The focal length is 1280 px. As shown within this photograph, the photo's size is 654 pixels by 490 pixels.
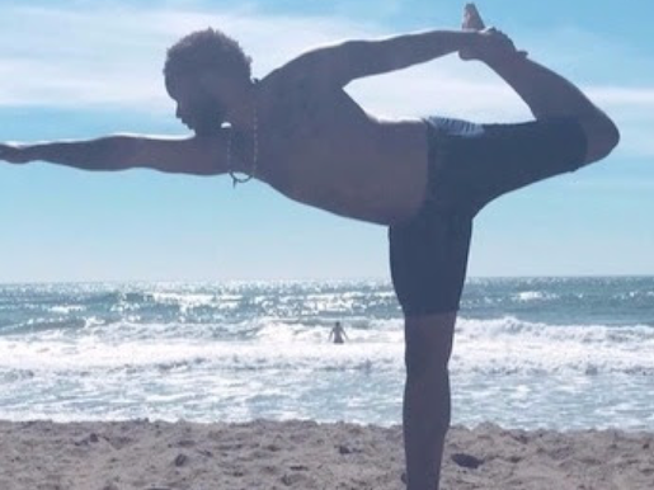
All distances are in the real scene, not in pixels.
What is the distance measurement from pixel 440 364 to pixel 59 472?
281cm

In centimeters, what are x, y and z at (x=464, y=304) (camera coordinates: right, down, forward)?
(466, 201, 4350)

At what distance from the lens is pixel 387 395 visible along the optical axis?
1172 cm

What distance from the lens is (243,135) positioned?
12.0ft

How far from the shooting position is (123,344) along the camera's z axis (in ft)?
77.1

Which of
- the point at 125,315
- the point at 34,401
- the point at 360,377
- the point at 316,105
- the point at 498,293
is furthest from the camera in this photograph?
the point at 498,293

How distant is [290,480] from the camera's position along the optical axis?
19.1 feet

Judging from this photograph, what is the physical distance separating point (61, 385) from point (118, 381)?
688 mm

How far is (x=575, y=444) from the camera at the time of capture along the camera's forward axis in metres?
6.83

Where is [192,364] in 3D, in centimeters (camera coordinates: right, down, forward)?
(-175, 156, 1658)

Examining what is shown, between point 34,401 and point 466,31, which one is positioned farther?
point 34,401

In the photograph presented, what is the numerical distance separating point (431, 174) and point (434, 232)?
0.20 m

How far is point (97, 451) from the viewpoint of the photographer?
6.87 metres

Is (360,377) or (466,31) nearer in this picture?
(466,31)

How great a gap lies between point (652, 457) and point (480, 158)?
3227mm

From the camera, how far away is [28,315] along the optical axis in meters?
36.7

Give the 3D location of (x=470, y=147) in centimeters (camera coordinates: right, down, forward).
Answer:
(42, -29, 376)

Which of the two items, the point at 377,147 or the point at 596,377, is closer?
the point at 377,147

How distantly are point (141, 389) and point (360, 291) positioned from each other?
57.1 meters

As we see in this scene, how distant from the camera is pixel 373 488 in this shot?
5.71m

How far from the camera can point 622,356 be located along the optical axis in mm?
18266

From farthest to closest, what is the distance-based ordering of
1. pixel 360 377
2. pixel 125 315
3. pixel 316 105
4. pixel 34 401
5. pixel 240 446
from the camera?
1. pixel 125 315
2. pixel 360 377
3. pixel 34 401
4. pixel 240 446
5. pixel 316 105

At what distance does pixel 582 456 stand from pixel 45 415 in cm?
516
